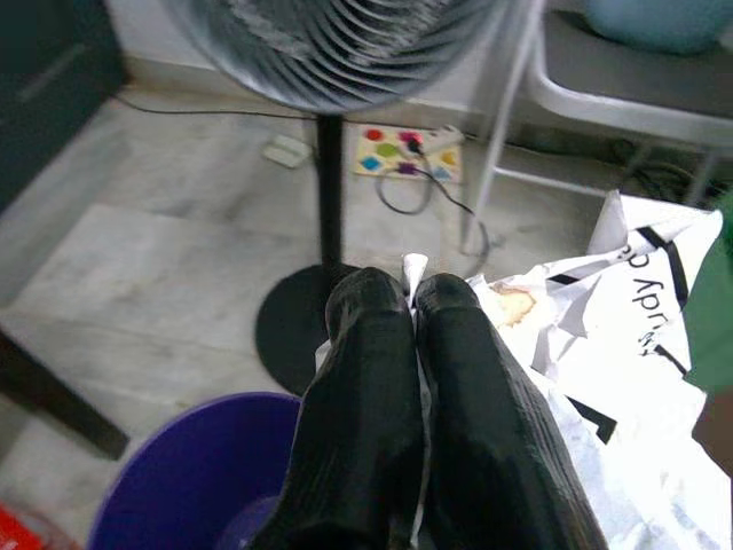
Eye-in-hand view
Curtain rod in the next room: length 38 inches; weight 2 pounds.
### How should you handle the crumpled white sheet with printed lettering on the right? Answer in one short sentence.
Pinch it gently by a raised fold and lift slowly so it doesn't tear.

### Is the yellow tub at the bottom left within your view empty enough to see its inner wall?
The tub there is purple, not yellow; its inner wall is visible.

### Guess how far the point at (675, 440) is from the lens.
10.3 centimeters.

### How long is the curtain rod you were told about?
38 inches

### Is the spot at (407, 152) or is the point at (583, 399) the farther one from the camera?
The spot at (407, 152).

### What's the additional depth of the point at (357, 110) compared with the point at (568, 439)?
29.5 centimeters.

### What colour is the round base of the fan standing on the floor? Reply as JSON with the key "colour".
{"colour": "black"}

### Which sits closer to the camera, the crumpled white plastic bag at (623, 344) or the point at (261, 204), in this frame?
The crumpled white plastic bag at (623, 344).

